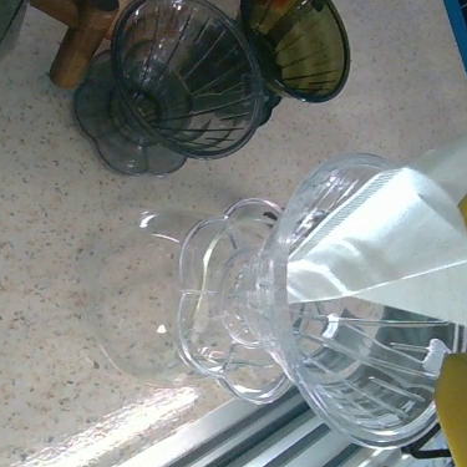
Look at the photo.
Question: To push the filter off the nearer of the photo's left and right edges, which side of it do I poke, right or left?
Answer: Left

Question: Wedging a spacer between the wooden handle and the filter, should it be placed just right or left of the wooden handle in the image?
Answer: Right

Question: Suppose the image is mirrored so that its top and bottom trade places. Is the wooden handle then on the right or left side?
Answer: Left

Question: Is `depth(the wooden handle) - depth(the filter)` positive or negative?
Answer: Positive

Question: Suppose both were swapped for identical balls at the same spots. Which ball would appear larger, the filter or the wooden handle?
Answer: The filter

